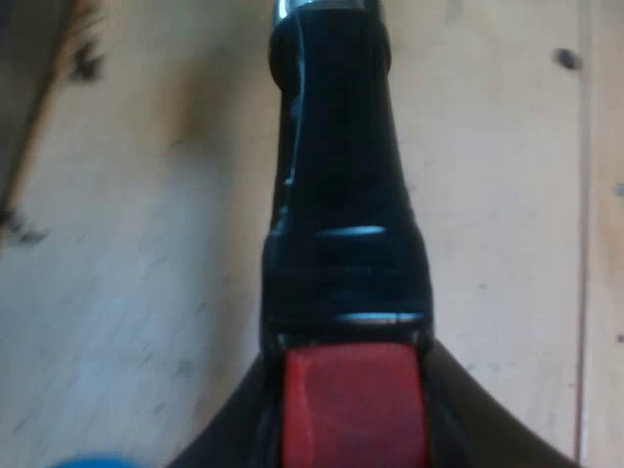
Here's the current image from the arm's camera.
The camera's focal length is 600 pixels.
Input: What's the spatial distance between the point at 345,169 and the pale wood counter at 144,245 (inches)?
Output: I get 6.3 in.
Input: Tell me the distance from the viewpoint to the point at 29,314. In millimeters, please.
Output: Estimated at 225 mm.
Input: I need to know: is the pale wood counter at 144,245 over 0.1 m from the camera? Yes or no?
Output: yes
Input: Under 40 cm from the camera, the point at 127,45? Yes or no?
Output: yes
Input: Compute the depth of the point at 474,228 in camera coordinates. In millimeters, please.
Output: Roughly 266 mm from the viewpoint.
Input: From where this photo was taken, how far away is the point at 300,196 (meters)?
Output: Estimated at 0.097 m.
